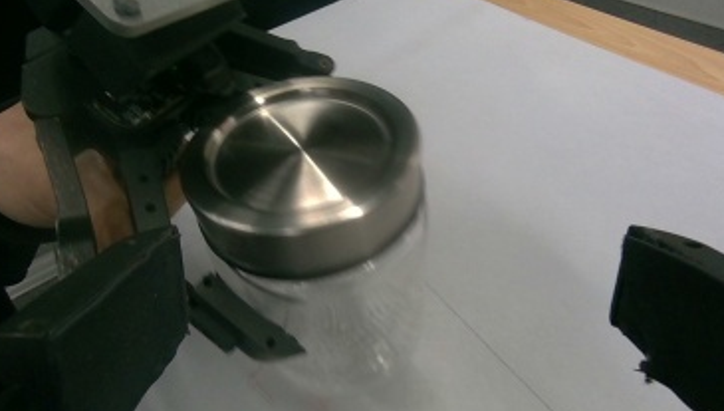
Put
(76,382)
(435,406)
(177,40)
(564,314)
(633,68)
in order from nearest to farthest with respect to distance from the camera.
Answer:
(76,382)
(177,40)
(435,406)
(564,314)
(633,68)

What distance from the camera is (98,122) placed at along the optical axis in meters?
0.131

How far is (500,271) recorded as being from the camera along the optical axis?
270mm

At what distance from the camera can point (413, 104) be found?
0.392 m

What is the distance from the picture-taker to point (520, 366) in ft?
0.754

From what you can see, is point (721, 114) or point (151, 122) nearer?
point (151, 122)

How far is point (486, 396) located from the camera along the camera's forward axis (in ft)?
0.726

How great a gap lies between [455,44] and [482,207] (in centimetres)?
22.2

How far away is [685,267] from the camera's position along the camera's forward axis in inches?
2.89

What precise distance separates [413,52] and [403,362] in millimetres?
323

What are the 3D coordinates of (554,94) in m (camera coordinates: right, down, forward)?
(0.169, -0.098, 0.381)

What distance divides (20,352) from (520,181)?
312 mm

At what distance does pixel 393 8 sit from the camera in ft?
1.687

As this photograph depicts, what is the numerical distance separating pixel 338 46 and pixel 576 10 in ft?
0.893

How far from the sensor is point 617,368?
0.224 metres

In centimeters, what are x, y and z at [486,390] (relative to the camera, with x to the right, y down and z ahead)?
(6.5, 9.6, 22.3)

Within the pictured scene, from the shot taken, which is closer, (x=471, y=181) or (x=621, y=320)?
(x=621, y=320)

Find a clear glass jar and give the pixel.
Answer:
(360, 304)
